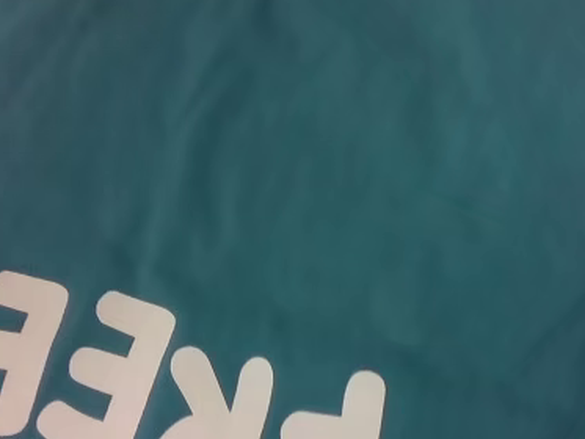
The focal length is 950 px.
- I want to know how far the point at (276, 341) is from the camera. Report lengths in centimetres.
- 30.0 centimetres
- In this picture, how far from the camera is the lettering seen at (137, 411) (centimetres)?
- 30.3 centimetres
- Does the point at (60, 281) appear closer to the camera than the point at (352, 422) in this picture? True or false?
- false
- Find the distance between the point at (247, 416) and the camera. Report lengths in centimetres.
- 29.3 centimetres
- From the viewpoint of this shot, is the point at (247, 270) under 60 centimetres away? True or false?
- true
- Distance from camera to the point at (529, 395): does it exceed 13 centimetres? True or false?
- true
- In this picture, how far from the camera is the point at (317, 239) (centimetres)?
- 31.0 centimetres
